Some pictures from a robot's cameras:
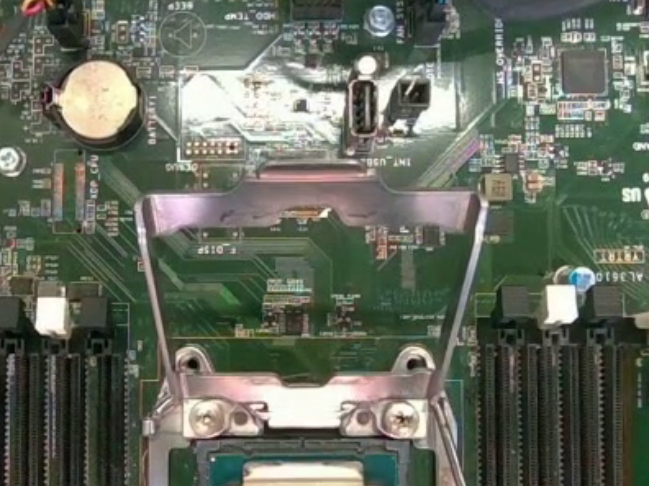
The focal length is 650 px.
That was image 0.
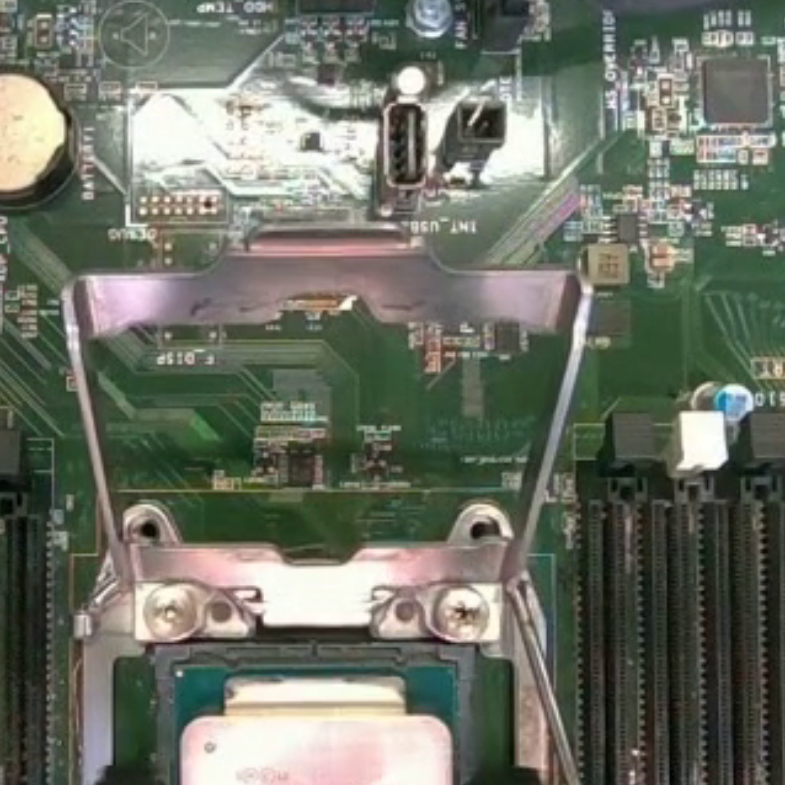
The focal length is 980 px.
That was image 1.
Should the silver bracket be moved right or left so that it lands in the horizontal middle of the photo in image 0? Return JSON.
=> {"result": "right"}
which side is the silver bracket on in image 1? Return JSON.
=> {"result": "left"}
